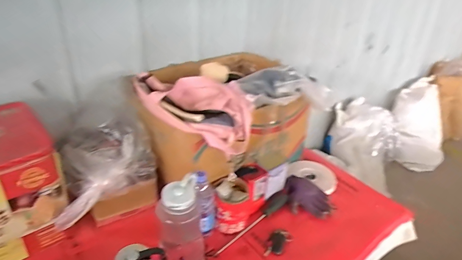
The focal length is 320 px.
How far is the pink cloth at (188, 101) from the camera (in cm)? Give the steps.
Endpoints: (135, 77), (249, 139)
True span ≈ 33.7 cm
Apparent span = √((249 - 135)² + (139 - 77)²) = 130 px
Distance = focal length · true span / apparent span = 320 · 33.7 / 130 = 83.0 cm
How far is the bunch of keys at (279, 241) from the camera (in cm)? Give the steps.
Endpoints: (284, 229), (264, 256)
True span ≈ 8.8 cm
Apparent span = √((284 - 264)² + (256 - 229)²) = 34 px
Distance = focal length · true span / apparent span = 320 · 8.8 / 34 = 82.8 cm
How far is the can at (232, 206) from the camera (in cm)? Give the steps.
Endpoints: (226, 180), (228, 234)
True span ≈ 14.9 cm
Apparent span = √((228 - 226)² + (234 - 180)²) = 54 px
Distance = focal length · true span / apparent span = 320 · 14.9 / 54 = 88.3 cm
